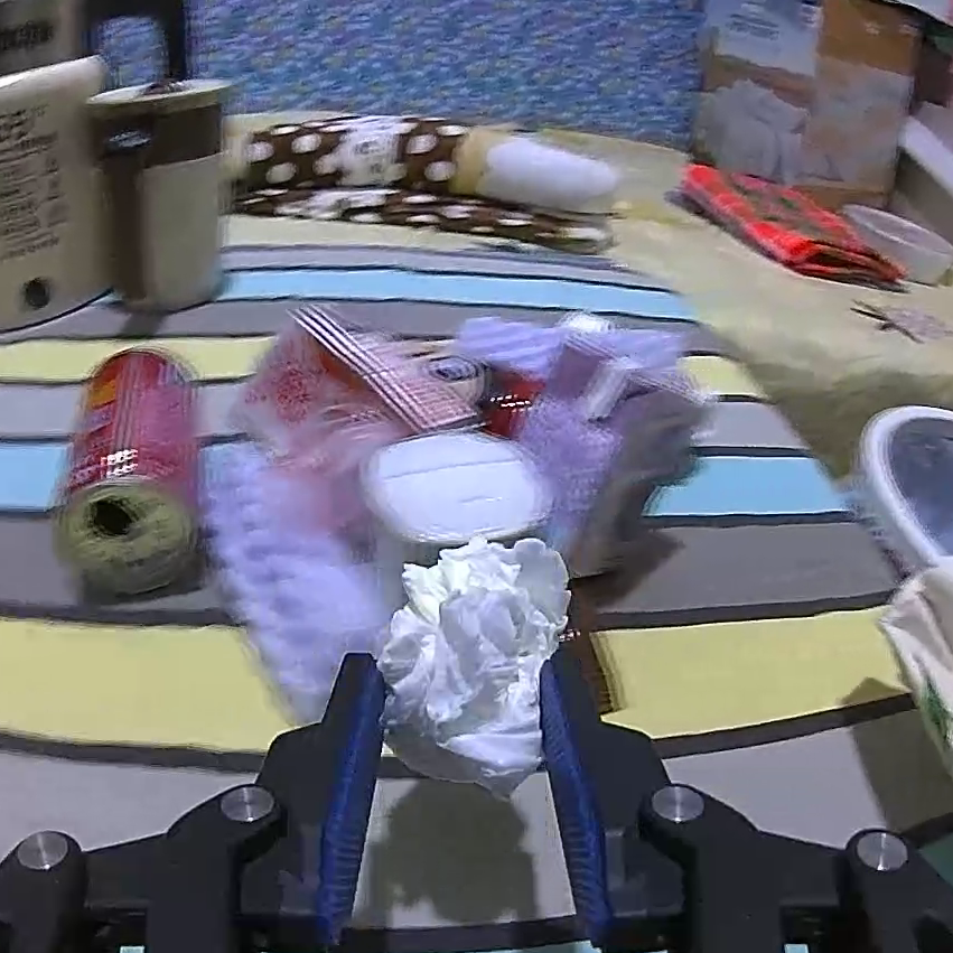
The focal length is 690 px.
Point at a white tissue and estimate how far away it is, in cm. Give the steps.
Pixel: (483, 616)
Edge pixels: (445, 779), (490, 542)
Span in the image = √((490 - 445)² + (779 - 542)²) = 241 px
True span ≈ 4.5 cm
Depth = focal length × true span / span in the image = 690 × 4.5 / 241 = 12.9 cm
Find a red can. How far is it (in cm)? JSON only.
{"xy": [128, 510], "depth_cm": 20.3}
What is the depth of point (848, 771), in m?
0.186
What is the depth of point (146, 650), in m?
0.198
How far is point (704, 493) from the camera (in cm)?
29.6
